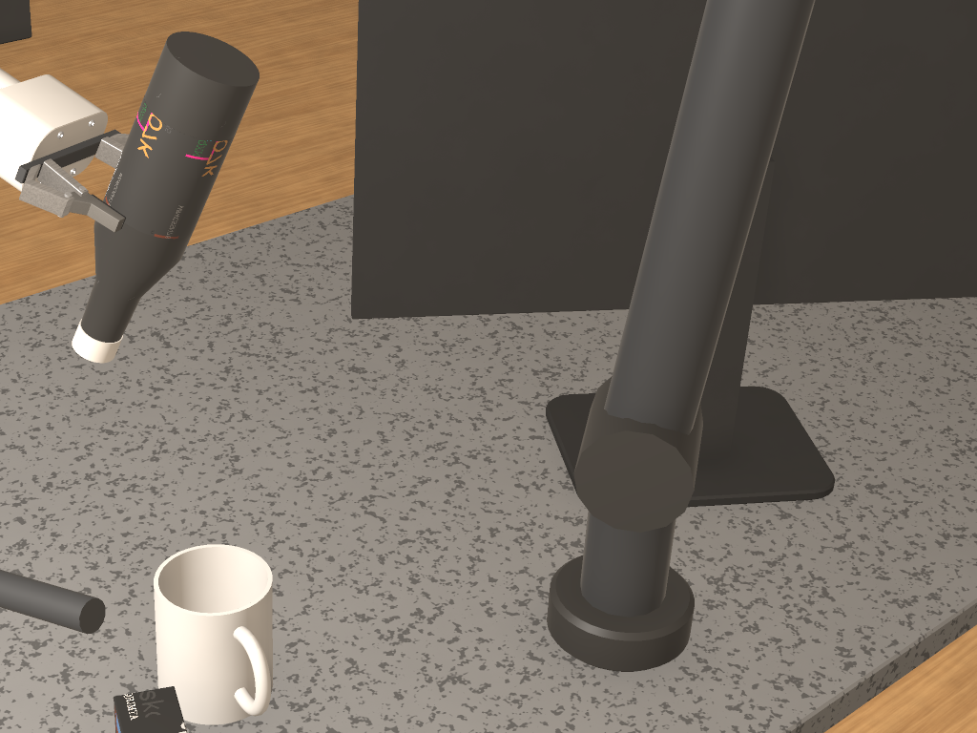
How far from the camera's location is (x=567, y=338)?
5.395 feet

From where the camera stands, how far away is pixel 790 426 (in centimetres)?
151.2

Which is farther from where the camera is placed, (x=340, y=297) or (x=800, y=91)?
(x=340, y=297)

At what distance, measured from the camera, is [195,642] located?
1.12 m

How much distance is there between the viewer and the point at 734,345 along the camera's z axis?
55.28 inches

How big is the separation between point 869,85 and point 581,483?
1.354ft

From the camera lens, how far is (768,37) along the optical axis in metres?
1.01

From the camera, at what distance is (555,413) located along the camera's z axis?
150.6 cm

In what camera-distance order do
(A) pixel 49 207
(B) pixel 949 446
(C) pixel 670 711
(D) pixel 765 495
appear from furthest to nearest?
1. (B) pixel 949 446
2. (D) pixel 765 495
3. (C) pixel 670 711
4. (A) pixel 49 207

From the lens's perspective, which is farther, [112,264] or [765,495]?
[765,495]

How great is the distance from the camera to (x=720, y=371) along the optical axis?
1415 mm

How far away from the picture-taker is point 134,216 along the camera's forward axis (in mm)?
1087

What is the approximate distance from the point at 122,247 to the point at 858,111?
587mm

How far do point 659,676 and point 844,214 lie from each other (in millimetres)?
412

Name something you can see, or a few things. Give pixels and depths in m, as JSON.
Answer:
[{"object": "monitor", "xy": [571, 162], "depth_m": 1.324}]

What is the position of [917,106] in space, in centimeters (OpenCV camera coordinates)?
(33.4, -20.3, 135.5)

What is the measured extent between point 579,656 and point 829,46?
49.4 centimetres

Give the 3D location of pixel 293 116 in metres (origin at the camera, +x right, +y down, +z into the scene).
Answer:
(-0.431, -0.551, 3.839)
